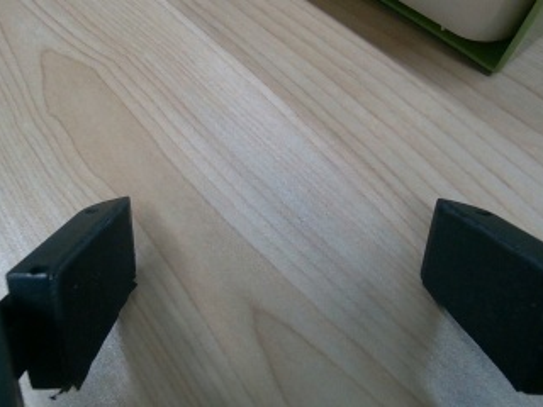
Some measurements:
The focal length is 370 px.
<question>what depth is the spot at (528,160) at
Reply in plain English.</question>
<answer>Along the camera's viewing axis, the spot at (528,160) is 125 mm out.</answer>
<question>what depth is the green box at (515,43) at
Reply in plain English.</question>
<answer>Along the camera's viewing axis, the green box at (515,43) is 121 mm out.</answer>
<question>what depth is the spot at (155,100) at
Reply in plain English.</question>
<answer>Along the camera's viewing axis, the spot at (155,100) is 129 mm out.</answer>
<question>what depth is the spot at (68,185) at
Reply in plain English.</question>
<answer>Along the camera's viewing axis, the spot at (68,185) is 111 mm out.</answer>
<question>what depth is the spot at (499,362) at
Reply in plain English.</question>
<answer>Along the camera's viewing axis, the spot at (499,362) is 71 mm out.</answer>
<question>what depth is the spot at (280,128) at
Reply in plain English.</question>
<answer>Along the camera's viewing axis, the spot at (280,128) is 126 mm out.</answer>
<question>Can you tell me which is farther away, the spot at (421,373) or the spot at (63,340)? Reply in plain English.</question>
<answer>Between the spot at (63,340) and the spot at (421,373), the one that lies farther from the camera is the spot at (421,373).</answer>
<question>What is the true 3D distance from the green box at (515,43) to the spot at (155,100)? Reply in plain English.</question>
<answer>Taking depth into account, the green box at (515,43) and the spot at (155,100) are 119 mm apart.</answer>
